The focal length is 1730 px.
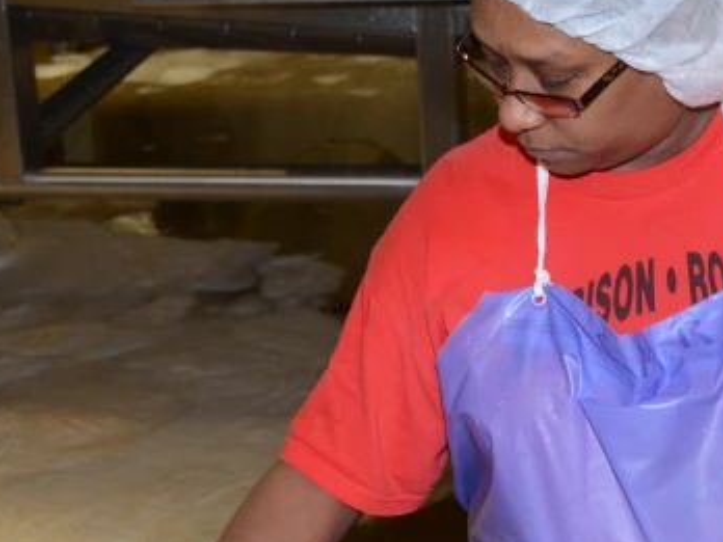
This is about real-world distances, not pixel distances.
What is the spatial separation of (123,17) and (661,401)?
1989 millimetres

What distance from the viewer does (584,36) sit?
1.19m

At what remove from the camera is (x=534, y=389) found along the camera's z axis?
3.96 ft

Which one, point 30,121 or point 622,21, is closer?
point 622,21

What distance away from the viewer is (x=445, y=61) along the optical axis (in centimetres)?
272

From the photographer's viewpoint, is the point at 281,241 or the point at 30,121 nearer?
the point at 30,121

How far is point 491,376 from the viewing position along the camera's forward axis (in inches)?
48.3

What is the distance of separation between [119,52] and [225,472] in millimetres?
987

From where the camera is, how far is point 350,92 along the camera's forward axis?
508cm

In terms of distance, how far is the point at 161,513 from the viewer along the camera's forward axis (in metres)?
2.81

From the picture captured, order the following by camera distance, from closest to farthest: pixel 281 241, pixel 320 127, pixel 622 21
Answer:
pixel 622 21
pixel 281 241
pixel 320 127

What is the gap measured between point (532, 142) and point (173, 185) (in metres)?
1.83

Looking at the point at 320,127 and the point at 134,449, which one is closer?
the point at 134,449

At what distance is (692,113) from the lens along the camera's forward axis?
127 cm

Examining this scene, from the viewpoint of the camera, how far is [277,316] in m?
3.53

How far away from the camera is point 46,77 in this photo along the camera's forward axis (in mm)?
5165

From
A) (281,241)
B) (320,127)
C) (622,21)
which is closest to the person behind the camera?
(622,21)

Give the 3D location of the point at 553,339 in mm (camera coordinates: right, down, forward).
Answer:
(135, 48, 1213)

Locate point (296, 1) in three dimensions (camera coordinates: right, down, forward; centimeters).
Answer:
(-9, -38, 245)

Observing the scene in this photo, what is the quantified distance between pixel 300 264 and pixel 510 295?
256cm

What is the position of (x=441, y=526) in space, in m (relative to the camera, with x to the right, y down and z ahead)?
(0.13, 0.41, 2.78)

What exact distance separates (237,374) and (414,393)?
6.58ft

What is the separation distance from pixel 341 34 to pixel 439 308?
1.63 metres
